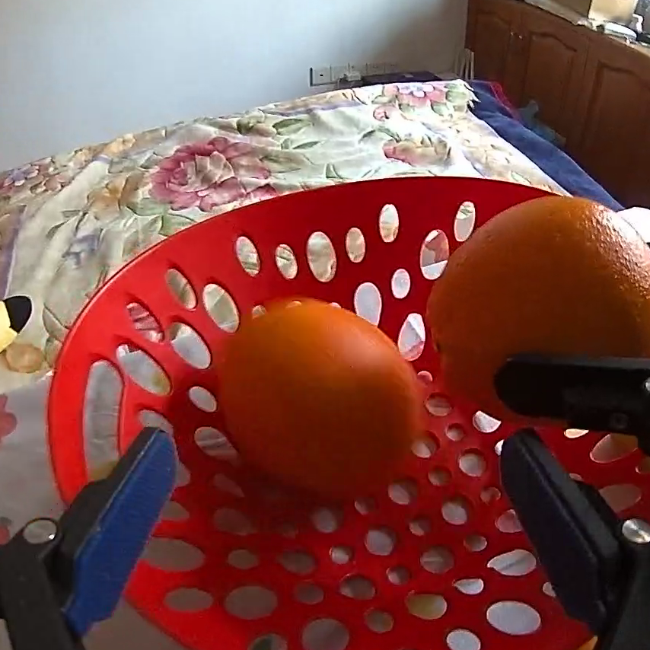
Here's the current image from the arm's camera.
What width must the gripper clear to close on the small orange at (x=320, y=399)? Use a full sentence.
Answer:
From the image, the width of the small orange at (x=320, y=399) is estimated at 82 mm.
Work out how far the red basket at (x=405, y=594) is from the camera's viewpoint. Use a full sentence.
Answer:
Looking through the camera, the red basket at (x=405, y=594) is about 144 mm away.
